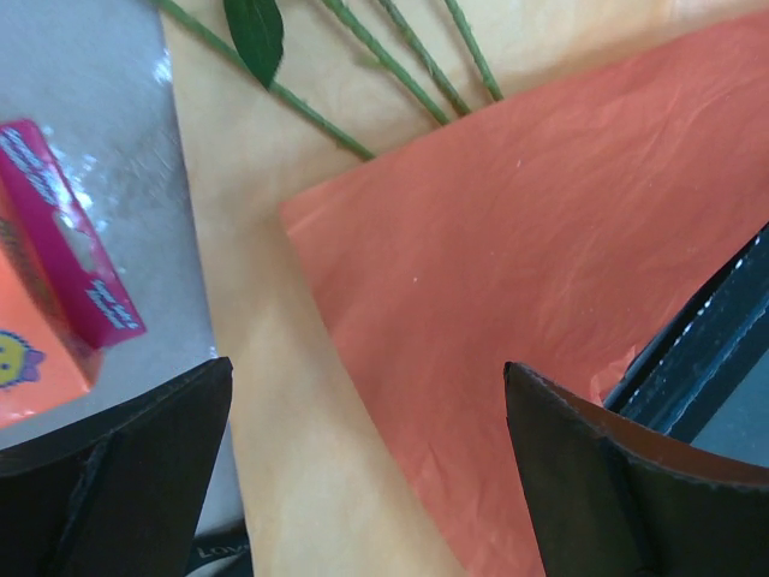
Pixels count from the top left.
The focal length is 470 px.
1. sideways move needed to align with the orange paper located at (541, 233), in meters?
0.097 meters right.
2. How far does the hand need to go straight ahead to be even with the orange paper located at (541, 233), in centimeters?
12.8 centimeters or so.
